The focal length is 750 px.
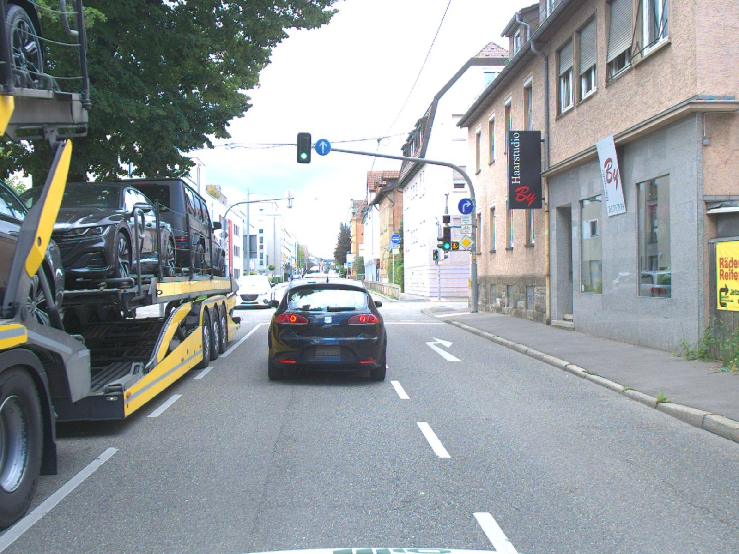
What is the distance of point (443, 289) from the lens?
42.9 m

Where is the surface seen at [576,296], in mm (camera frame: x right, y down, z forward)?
(4948, 442, 17965)

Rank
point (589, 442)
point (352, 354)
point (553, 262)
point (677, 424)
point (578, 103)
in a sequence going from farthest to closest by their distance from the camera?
point (553, 262) > point (578, 103) > point (352, 354) > point (677, 424) > point (589, 442)

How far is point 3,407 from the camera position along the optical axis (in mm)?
4534

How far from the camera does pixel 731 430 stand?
24.6 ft

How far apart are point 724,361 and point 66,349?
31.3 feet

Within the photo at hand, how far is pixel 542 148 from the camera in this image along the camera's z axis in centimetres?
2044

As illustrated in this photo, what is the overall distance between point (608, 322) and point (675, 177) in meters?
4.00

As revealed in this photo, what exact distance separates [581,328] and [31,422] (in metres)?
14.4

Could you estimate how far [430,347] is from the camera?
15921 millimetres

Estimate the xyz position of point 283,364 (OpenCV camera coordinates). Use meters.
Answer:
(-1.17, 1.12, 10.11)

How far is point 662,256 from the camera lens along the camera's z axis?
47.9 feet

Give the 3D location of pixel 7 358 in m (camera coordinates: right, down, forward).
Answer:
(-2.27, 0.49, 4.62)

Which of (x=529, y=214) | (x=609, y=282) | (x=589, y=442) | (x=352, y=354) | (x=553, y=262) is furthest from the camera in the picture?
(x=529, y=214)

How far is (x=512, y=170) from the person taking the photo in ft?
66.0

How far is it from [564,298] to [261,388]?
444 inches

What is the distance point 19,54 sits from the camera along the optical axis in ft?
18.8

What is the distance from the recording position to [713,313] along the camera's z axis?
12106 mm

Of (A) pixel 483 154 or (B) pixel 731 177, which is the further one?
(A) pixel 483 154

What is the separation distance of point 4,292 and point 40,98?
153cm

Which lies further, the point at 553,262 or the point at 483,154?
the point at 483,154

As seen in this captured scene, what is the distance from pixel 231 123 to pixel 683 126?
9529 millimetres

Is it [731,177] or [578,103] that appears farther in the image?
[578,103]
